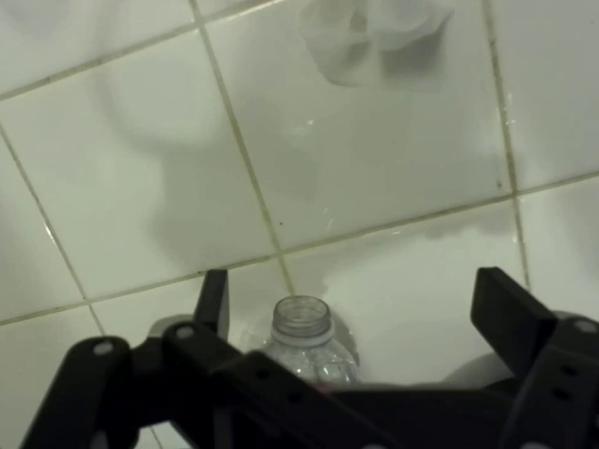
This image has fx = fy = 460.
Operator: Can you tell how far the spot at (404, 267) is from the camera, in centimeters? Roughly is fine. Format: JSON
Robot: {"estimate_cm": 22}
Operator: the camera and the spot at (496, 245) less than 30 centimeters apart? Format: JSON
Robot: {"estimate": true}
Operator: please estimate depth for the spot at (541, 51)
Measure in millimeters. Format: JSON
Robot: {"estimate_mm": 190}
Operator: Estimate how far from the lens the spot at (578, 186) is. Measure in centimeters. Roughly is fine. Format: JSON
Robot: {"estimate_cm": 21}
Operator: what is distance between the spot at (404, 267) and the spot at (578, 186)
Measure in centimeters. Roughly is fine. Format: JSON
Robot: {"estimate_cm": 8}
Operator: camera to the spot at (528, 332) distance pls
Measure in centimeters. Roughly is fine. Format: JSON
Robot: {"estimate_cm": 13}
